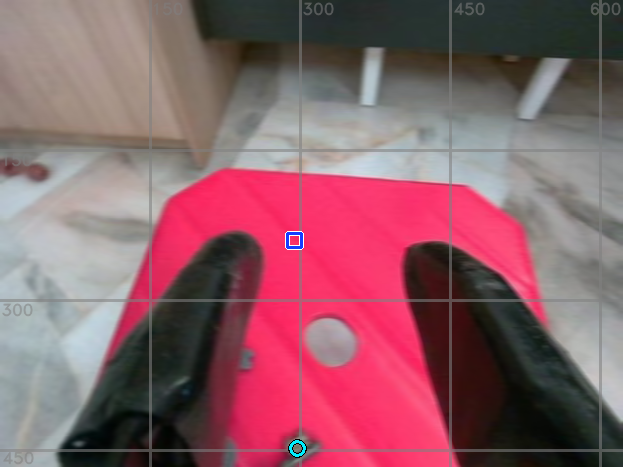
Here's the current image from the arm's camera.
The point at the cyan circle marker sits two hundred two millimetres from the camera.
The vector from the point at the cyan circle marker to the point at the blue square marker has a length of one hundred twenty-eight millimetres.
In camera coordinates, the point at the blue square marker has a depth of two hundred seventy-three millimetres.
